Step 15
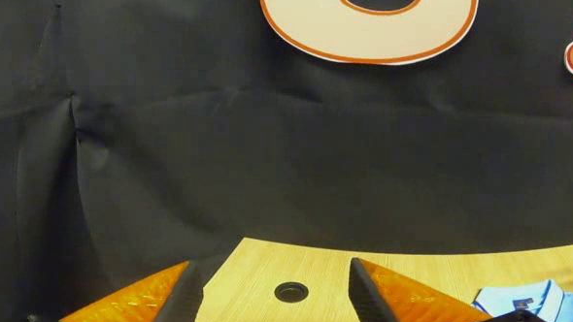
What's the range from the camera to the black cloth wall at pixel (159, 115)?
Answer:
0.467 m.
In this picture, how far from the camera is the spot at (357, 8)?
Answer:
Roughly 0.352 m.
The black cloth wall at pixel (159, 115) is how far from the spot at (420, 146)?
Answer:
That's roughly 0.405 m.
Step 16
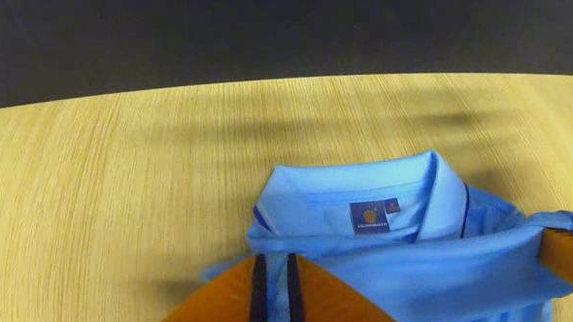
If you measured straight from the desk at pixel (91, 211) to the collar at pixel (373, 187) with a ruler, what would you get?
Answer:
That's roughly 0.245 m.
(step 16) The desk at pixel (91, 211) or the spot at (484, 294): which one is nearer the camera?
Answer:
The spot at (484, 294) is closest.
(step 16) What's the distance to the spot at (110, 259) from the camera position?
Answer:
0.218 m or so.
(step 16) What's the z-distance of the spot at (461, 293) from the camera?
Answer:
Estimated at 0.177 m.
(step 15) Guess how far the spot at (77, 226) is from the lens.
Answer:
The camera is 0.462 m from the spot at (77, 226).
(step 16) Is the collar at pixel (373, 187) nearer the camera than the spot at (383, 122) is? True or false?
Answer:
true
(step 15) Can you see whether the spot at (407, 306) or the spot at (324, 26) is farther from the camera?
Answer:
The spot at (324, 26) lies farther out.
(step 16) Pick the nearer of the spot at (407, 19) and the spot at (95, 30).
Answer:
Closer: the spot at (95, 30)
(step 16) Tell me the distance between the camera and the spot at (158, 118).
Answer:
Estimated at 0.287 m.
